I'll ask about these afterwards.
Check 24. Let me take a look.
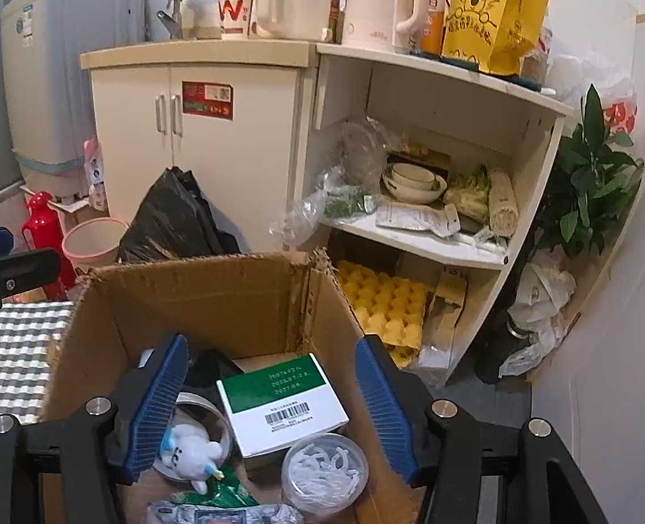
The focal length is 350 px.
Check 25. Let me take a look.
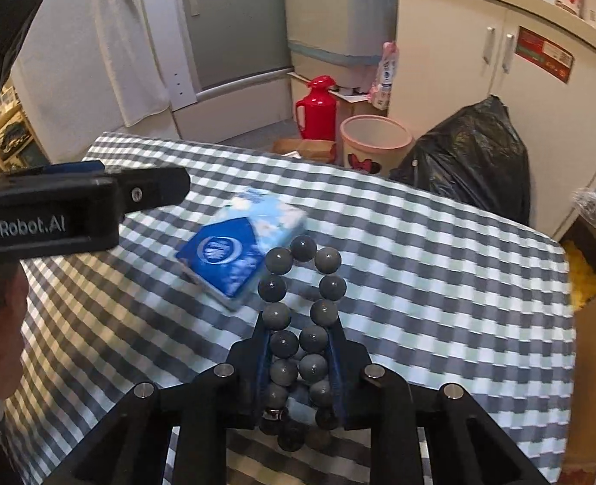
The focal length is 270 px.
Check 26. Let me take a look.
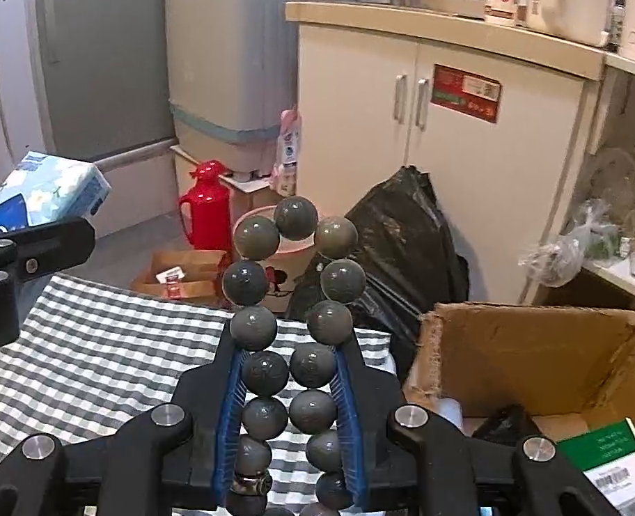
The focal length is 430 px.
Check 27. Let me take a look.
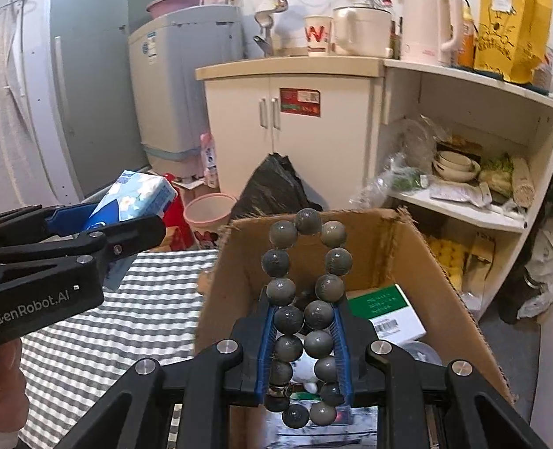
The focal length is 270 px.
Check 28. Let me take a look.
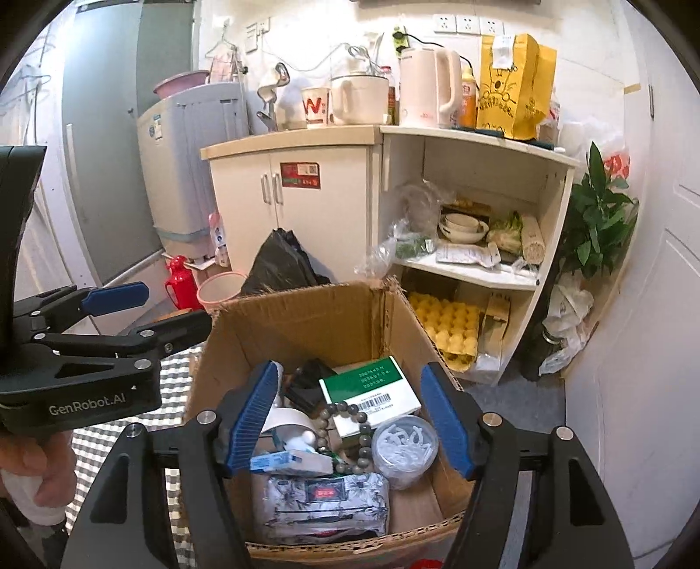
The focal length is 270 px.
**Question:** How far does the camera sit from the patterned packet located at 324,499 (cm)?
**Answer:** 19.7

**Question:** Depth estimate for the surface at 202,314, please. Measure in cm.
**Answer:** 13.5

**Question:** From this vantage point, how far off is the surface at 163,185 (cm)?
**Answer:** 93.8

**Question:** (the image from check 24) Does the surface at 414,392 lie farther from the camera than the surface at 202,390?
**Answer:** No.

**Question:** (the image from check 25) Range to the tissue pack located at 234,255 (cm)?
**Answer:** 14.5

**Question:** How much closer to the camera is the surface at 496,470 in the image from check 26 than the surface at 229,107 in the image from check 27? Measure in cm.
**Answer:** 86.7

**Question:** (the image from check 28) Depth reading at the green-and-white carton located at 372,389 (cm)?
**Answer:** 28.0

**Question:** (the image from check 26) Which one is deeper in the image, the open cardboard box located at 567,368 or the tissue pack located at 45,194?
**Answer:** open cardboard box

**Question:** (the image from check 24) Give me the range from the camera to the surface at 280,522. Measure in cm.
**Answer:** 20.4

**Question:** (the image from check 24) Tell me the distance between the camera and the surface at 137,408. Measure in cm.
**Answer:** 7.4

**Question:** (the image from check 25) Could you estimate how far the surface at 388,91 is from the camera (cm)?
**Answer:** 77.9

